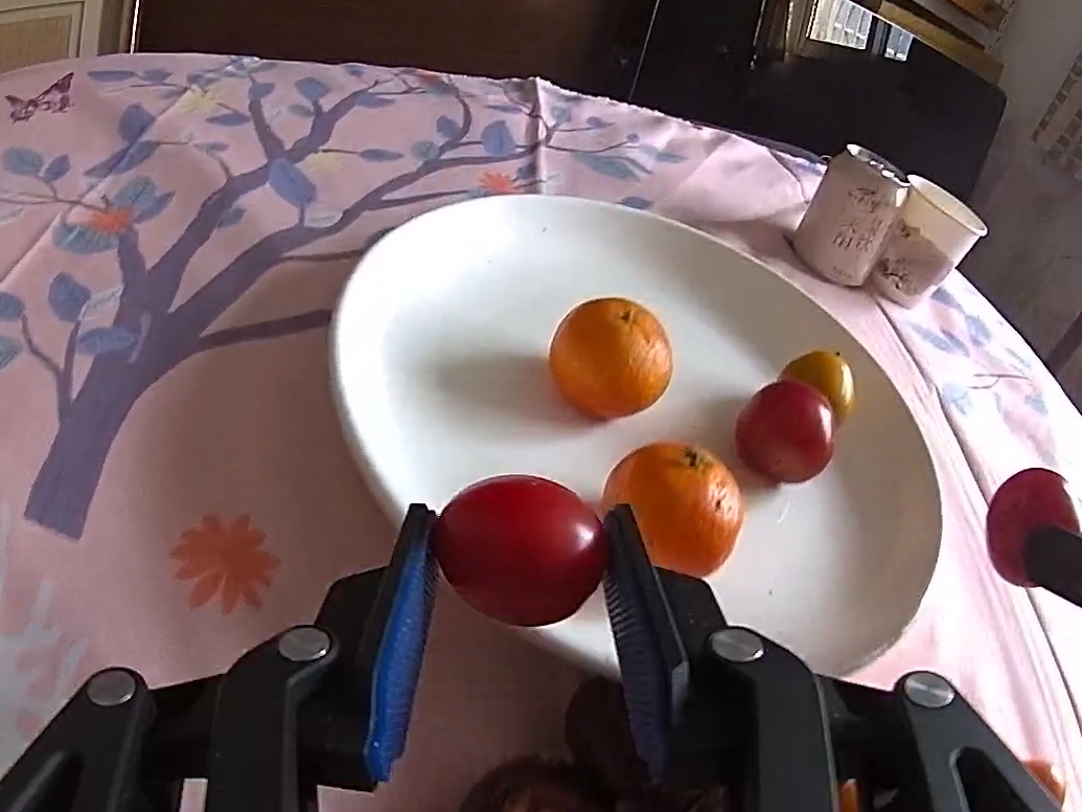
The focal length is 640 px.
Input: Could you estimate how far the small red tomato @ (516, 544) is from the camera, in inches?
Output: 4.3 inches.
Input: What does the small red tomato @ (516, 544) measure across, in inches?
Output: 1.2 inches.
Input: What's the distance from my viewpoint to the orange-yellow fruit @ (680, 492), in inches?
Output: 7.1 inches.
